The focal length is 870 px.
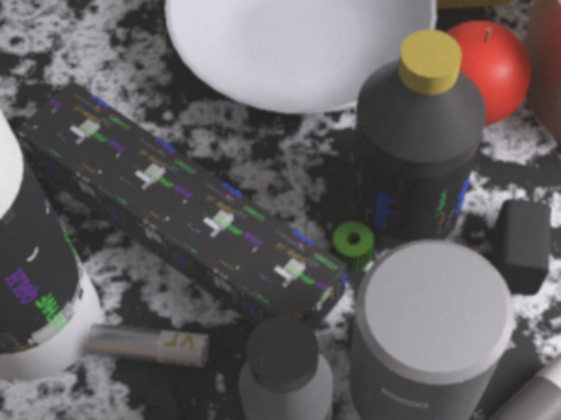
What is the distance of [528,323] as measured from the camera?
0.508 m

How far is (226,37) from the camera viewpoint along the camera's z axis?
24.45 inches

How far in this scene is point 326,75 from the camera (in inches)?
23.77

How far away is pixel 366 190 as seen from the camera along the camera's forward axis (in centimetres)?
50.2

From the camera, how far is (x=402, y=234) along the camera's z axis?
517 mm

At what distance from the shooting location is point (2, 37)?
63.3 cm

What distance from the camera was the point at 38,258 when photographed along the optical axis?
0.423 metres

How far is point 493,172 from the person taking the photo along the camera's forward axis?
0.564m

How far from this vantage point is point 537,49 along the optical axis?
0.557m
